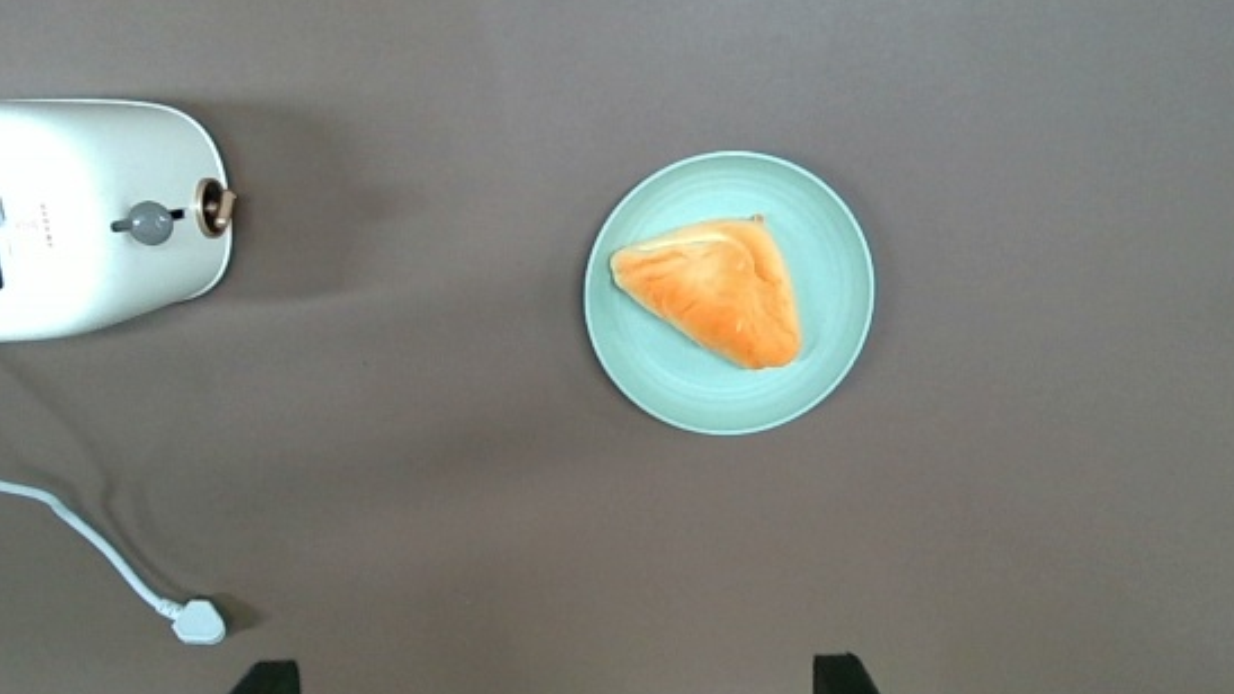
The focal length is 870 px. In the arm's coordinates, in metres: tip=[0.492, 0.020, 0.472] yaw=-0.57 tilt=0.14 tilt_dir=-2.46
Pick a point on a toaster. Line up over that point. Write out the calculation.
Toaster: at (93, 226)
Going straight down, the gripper lands at: (636, 259)
Error right in the image: about -0.286 m
Error up in the image: about 0.044 m
Image right, in the arm's axes = (cos(yaw), sin(yaw)) = (cos(-0.57), sin(-0.57)) = (0.842, -0.540)
Image up, in the arm's axes = (-sin(yaw), cos(yaw)) = (0.540, 0.842)
Move = error right * image right + error up * image up = -0.286 * (0.842, -0.540) + 0.044 * (0.540, 0.842) = (-0.217, 0.191) m
New position = tip + move = (0.492, 0.020) + (-0.217, 0.191) = (0.275, 0.211) m
Distance to move = sqrt((-0.217)^2 + 0.191^2) = 0.289 m
Lined up already (within 0.02 m)? 0.289 >= 0.02, so no
